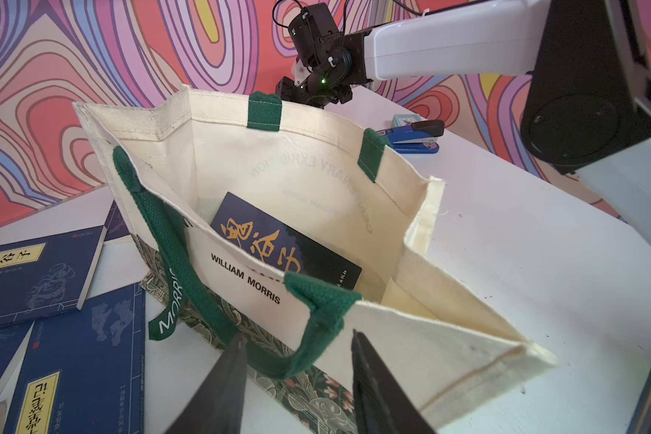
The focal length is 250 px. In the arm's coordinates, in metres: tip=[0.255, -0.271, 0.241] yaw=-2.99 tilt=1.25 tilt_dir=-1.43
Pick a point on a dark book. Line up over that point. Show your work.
Dark book: pixel (272, 241)
Where the gripper would land: (293, 424)
Offset right in the image ~ -0.029 m
Offset up in the image ~ 0.164 m
Image right, in the arm's axes = (cos(yaw), sin(yaw)) = (cos(-2.99), sin(-2.99)) = (-0.989, -0.151)
Image up, in the arm's axes = (-sin(yaw), cos(yaw)) = (0.151, -0.989)
Move = offset right * image right + offset up * image up = -0.029 * (-0.989, -0.151) + 0.164 * (0.151, -0.989) = (0.053, -0.158) m
New position = tip + move = (0.255, -0.271) + (0.053, -0.158) = (0.308, -0.429) m
Distance to move = sqrt(0.053**2 + (-0.158)**2) = 0.167 m
Lined up before the move (within 0.02 m)? 0.167 >= 0.02, so no
